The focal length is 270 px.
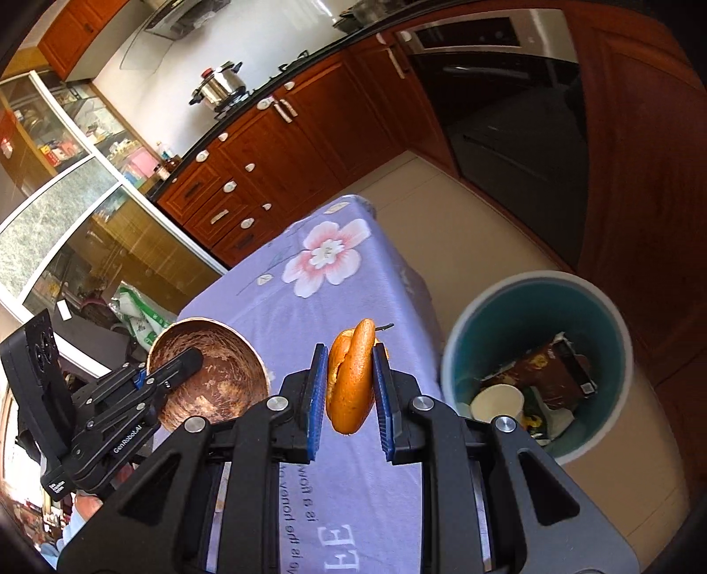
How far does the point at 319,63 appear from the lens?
0.930m

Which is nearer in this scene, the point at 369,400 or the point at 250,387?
the point at 369,400

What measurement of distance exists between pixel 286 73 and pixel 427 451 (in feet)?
4.476

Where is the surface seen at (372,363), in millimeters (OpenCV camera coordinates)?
(10, 33, 110)

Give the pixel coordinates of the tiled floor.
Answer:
(464, 230)

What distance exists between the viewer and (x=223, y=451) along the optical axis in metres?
0.063

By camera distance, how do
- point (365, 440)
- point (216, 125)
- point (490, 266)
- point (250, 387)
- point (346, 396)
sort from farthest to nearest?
point (216, 125) → point (490, 266) → point (365, 440) → point (250, 387) → point (346, 396)

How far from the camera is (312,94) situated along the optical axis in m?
1.031

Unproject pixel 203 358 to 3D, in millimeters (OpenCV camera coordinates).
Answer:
(-111, 56, 179)

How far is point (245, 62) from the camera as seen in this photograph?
104.0 centimetres

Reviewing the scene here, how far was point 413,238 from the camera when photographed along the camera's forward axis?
1054 mm

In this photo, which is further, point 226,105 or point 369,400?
point 226,105

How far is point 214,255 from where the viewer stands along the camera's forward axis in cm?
147.3

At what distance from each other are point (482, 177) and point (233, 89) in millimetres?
1308

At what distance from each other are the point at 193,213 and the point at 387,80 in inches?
45.46

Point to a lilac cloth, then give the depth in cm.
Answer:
[354, 283], 36.8 cm

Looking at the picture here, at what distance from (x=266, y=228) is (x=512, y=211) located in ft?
3.993

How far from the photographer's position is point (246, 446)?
57 mm

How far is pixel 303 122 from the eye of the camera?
43.89 inches

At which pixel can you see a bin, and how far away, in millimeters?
(537, 367), 294 millimeters
